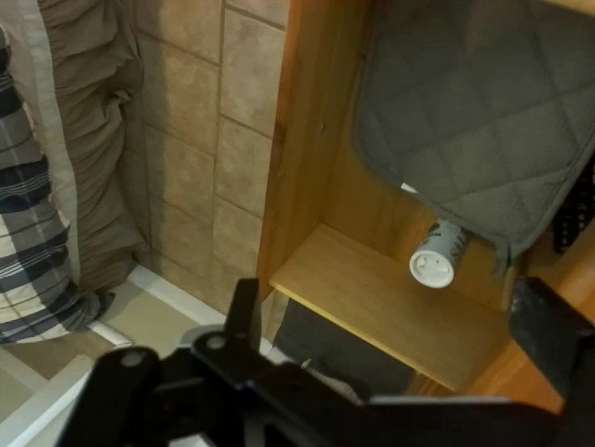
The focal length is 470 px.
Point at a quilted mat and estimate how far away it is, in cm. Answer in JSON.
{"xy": [490, 121], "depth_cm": 39.7}
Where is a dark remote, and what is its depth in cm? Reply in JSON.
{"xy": [586, 198], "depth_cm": 38.6}
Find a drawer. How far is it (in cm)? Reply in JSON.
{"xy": [388, 307], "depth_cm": 51.6}
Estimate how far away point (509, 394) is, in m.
0.245
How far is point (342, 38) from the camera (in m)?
0.379
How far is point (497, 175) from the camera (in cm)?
41.4
